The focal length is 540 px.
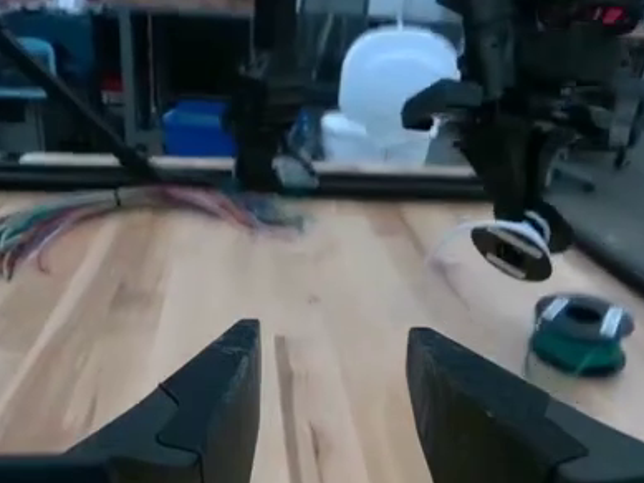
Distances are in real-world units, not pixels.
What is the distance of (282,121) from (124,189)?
215mm

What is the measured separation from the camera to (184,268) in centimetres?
50.8

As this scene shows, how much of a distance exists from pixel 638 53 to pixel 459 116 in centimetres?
395.5

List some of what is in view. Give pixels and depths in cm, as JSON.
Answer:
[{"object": "small finished coil", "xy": [581, 329], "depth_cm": 40.0}]

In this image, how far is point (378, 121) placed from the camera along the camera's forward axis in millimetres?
1976

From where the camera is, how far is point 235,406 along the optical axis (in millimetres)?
74

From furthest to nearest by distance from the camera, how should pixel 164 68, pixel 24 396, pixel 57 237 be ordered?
pixel 164 68 → pixel 57 237 → pixel 24 396

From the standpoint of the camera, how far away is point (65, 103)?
631 mm

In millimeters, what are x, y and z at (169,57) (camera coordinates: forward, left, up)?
(3045, 877, 1059)

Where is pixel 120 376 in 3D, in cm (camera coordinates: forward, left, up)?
(35.4, 13.8, -9.2)

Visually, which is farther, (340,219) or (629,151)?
(629,151)

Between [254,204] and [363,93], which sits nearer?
[254,204]

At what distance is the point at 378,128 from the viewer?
6.528 ft

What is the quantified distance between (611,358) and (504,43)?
245 millimetres

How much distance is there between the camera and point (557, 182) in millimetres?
3667

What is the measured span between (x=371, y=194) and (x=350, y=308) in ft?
1.00

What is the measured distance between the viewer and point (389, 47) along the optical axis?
189.7 centimetres

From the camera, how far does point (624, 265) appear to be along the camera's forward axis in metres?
0.57
